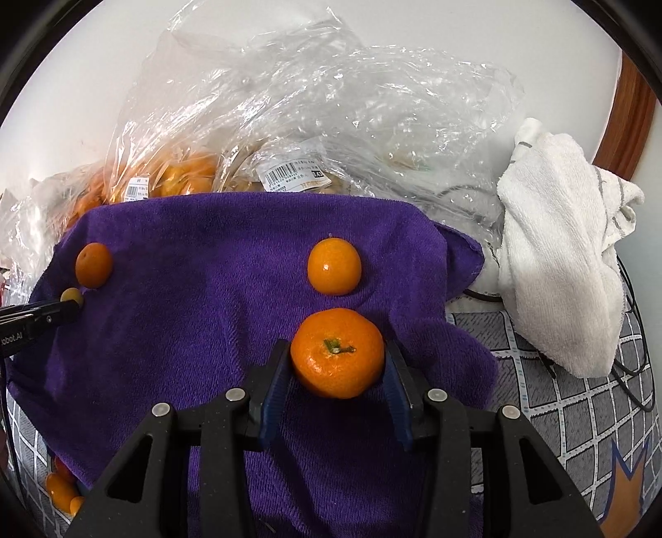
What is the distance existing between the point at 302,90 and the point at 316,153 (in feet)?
0.256

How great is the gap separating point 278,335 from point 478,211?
194 mm

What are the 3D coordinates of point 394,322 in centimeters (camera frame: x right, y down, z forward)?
(3.0, 2.1, 12.7)

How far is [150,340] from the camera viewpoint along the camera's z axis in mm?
130

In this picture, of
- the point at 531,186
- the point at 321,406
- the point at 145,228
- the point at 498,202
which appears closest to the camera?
the point at 321,406

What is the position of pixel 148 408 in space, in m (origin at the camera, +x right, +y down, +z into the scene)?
(-0.109, 0.074, 0.105)

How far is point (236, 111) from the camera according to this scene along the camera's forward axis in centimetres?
20.0

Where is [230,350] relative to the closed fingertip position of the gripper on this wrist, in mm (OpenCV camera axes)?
(-60, 2, 1)

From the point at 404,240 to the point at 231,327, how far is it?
0.114m

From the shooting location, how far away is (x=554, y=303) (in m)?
0.107

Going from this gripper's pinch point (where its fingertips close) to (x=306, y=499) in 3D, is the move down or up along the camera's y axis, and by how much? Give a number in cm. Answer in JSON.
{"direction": "down", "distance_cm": 6.4}

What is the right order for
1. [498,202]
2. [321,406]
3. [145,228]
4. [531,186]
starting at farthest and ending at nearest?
[498,202], [145,228], [531,186], [321,406]

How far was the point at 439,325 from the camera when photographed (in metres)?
0.102

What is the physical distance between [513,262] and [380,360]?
0.113 metres

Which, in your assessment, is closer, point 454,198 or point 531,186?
point 531,186

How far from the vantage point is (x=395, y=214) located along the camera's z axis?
151 mm

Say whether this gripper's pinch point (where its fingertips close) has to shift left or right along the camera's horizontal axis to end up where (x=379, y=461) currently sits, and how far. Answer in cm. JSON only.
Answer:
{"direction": "right", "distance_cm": 1.9}

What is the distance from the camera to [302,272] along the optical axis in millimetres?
159

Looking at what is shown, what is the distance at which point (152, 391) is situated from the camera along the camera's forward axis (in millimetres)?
111

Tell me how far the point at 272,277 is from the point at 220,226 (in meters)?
0.058

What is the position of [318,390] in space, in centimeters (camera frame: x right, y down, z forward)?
(-0.7, 4.3, 9.5)

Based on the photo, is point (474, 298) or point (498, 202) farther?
point (498, 202)

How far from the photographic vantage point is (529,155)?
0.478ft

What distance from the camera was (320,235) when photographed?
6.33 inches

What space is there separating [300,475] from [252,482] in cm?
2.4

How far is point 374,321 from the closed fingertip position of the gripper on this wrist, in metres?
0.026
